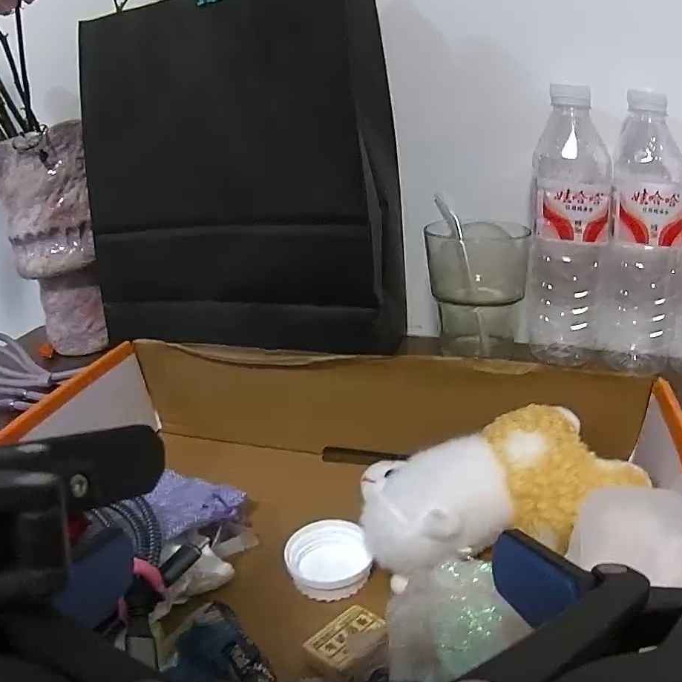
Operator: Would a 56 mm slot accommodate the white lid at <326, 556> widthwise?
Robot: Yes.
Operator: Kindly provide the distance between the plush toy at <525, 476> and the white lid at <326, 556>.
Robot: About 96 mm.
